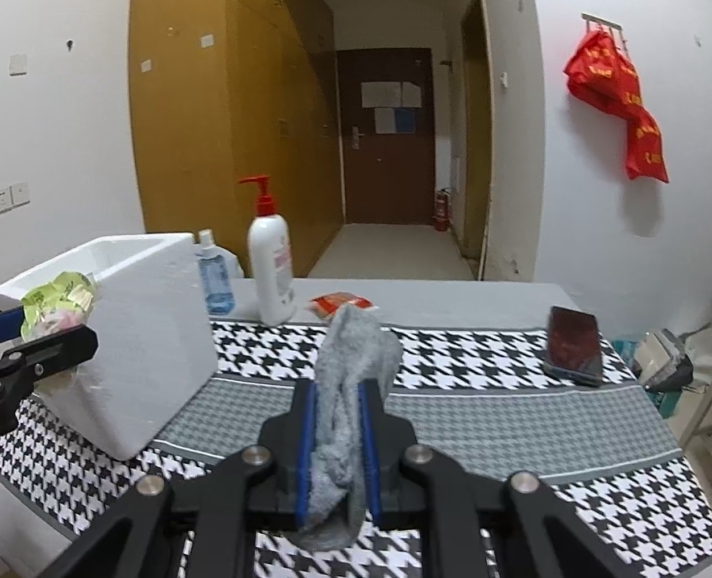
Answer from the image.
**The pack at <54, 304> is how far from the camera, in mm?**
Depth: 136 millimetres.

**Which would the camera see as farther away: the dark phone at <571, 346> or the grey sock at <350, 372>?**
Looks like the dark phone.

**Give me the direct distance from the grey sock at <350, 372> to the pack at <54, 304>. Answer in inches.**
Looks like 6.4 inches.

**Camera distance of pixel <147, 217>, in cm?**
154.9 centimetres.

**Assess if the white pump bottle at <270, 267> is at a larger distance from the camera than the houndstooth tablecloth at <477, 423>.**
yep

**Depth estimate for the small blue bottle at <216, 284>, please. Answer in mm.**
About 493 millimetres from the camera.

